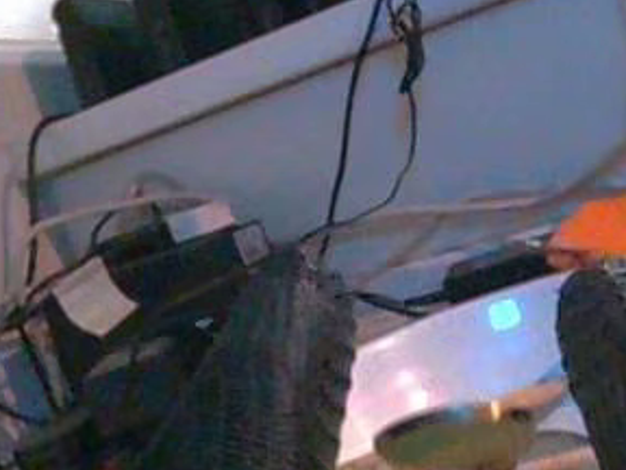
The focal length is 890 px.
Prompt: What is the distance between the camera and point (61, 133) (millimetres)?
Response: 759

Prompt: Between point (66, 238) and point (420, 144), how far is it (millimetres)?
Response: 329

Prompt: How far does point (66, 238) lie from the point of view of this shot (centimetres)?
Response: 77.5

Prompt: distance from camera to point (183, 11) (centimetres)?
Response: 74.6

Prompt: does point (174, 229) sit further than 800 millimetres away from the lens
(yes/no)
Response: No.

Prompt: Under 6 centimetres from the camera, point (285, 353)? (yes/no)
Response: No.

